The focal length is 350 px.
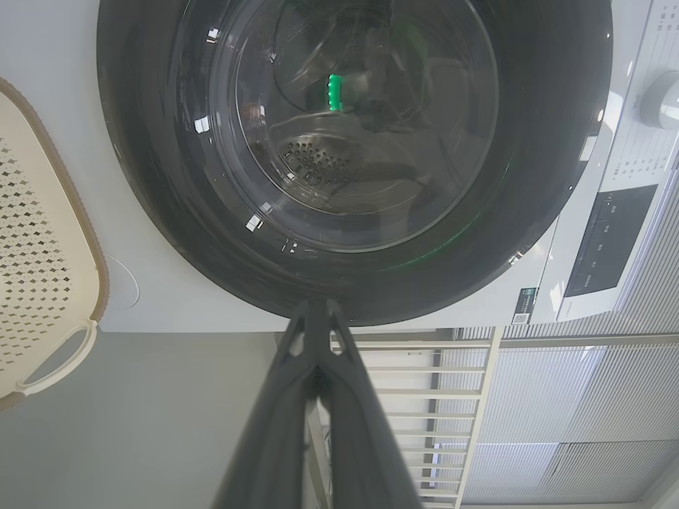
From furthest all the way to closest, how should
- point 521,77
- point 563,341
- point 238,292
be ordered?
point 563,341, point 238,292, point 521,77

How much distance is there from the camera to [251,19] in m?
0.314

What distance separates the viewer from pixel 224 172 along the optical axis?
0.365 m

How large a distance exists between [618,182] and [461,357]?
4.025 feet

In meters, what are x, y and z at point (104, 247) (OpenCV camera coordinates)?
(-0.312, -0.008, 0.439)

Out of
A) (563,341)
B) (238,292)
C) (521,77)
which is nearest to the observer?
(521,77)

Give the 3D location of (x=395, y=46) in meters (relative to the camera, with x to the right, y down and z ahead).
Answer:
(0.054, -0.200, 0.324)

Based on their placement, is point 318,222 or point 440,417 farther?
point 440,417

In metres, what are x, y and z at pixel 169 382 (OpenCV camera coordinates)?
(-0.375, 0.285, 0.745)

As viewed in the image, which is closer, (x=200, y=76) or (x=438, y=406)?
(x=200, y=76)

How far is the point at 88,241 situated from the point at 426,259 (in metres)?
0.396

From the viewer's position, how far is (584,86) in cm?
27.8

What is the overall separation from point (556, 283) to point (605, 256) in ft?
0.212

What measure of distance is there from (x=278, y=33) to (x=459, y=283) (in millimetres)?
323

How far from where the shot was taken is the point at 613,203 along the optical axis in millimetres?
388

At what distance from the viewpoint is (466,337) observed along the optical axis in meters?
1.404

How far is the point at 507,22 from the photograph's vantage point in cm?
27.9

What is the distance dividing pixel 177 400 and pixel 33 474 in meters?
0.358

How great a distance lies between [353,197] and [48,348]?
368mm

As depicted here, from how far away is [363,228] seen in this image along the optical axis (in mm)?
406

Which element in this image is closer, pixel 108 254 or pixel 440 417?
pixel 108 254

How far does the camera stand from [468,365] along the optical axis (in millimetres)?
1474

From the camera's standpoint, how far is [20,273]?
0.396m
